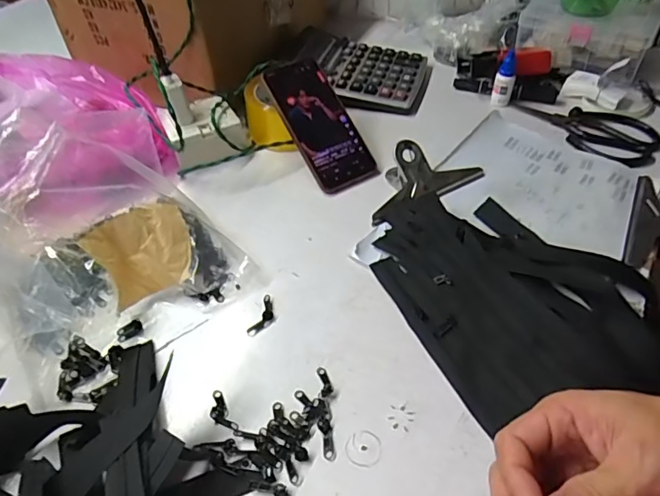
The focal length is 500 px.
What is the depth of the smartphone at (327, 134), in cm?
58.4
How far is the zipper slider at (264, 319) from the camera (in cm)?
44.5
